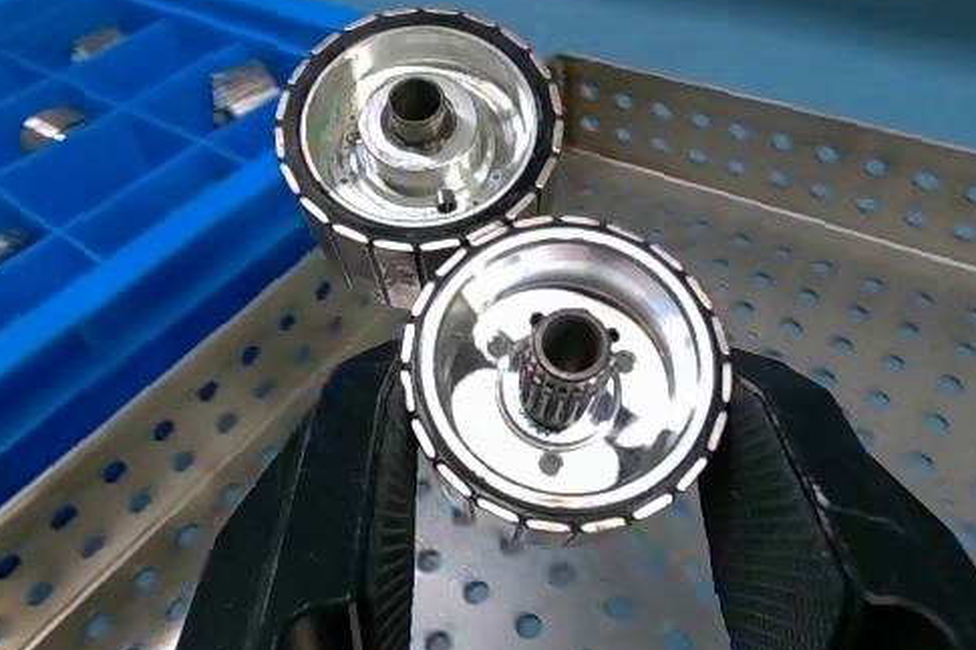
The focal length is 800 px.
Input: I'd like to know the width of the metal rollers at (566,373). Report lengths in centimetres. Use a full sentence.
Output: A gripper closing on the metal rollers at (566,373) needs an opening of about 3.4cm.
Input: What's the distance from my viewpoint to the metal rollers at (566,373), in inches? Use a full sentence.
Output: Seen from the camera, the metal rollers at (566,373) lies at a depth of 3.0in.
